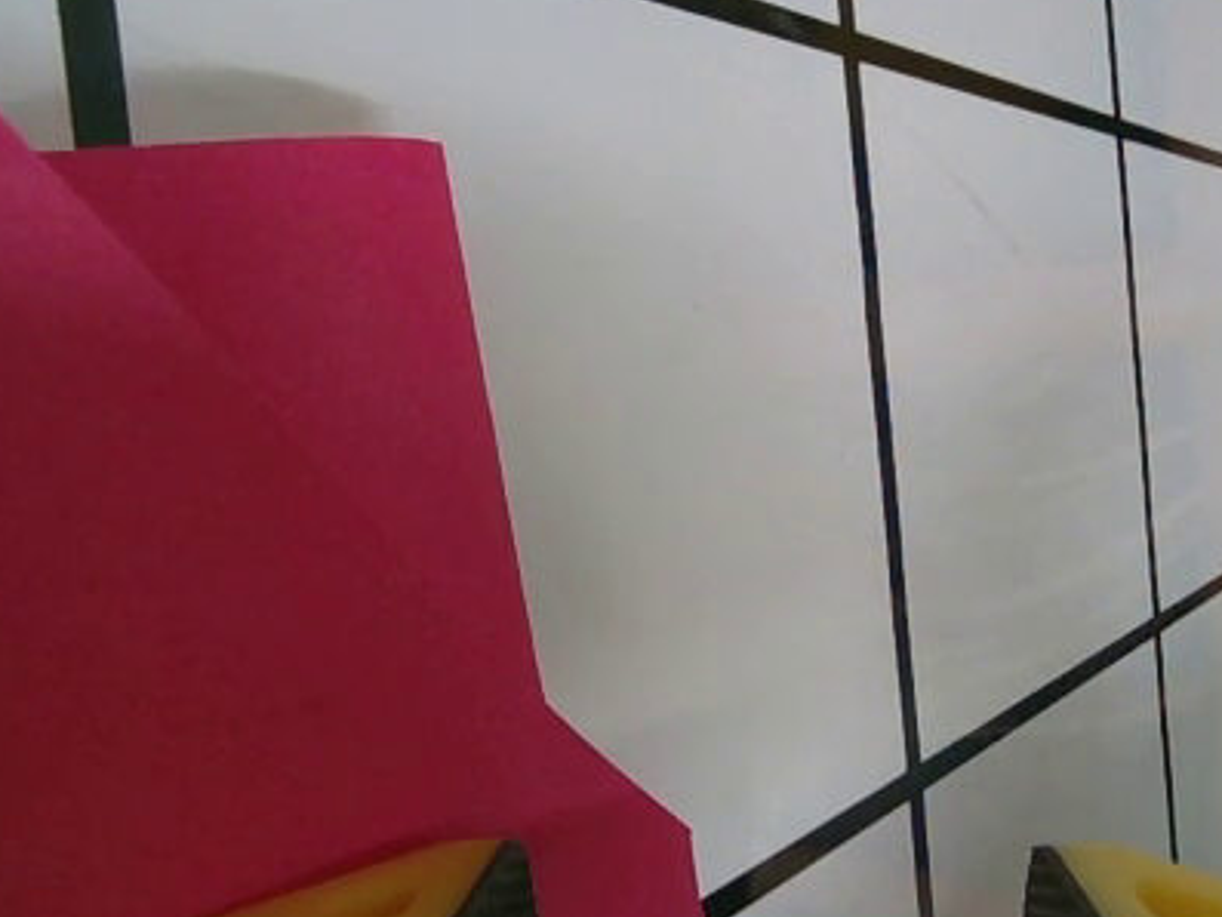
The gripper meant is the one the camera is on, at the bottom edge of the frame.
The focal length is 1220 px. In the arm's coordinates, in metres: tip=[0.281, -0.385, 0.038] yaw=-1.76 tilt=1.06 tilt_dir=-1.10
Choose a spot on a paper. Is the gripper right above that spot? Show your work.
Paper: at (155, 570)
Where the gripper would land: (600, 864)
Gap right in the picture ≈ -0.040 m
Gap up in the picture ≈ 0.024 m
Picture right, in the arm's axes = (cos(yaw), sin(yaw)) = (cos(-1.76), sin(-1.76)) = (-0.188, -0.982)
Picture up, in the arm's axes = (-sin(yaw), cos(yaw)) = (0.982, -0.188)
Move = gap right × picture right + gap up × picture up = -0.040 × (-0.188, -0.982) + 0.024 × (0.982, -0.188) = (0.031, 0.035) m
Goal = tip + move = (0.281, -0.385) + (0.031, 0.035) = (0.312, -0.350) m
Distance to move = √(0.031² + 0.035²) = 0.047 m
Lined up (within 0.02 m)? 0.047 ≥ 0.02, so no
